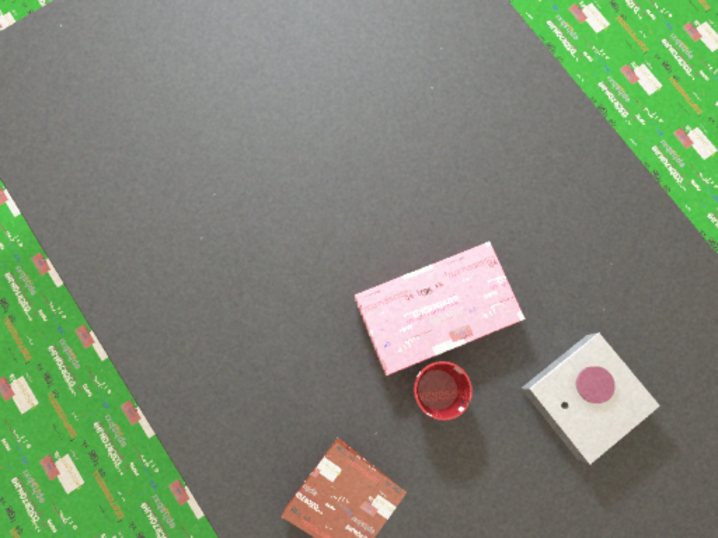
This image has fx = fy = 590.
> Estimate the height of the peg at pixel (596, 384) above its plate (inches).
about 0.3in
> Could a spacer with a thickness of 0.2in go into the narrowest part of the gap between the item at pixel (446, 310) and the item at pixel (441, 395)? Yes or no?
yes
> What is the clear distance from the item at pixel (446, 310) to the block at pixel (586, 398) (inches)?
about 2.5in
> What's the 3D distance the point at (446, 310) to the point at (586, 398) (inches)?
about 7.2in
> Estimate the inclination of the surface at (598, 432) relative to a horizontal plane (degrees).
about 0 deg
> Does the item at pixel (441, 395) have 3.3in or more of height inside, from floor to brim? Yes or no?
no
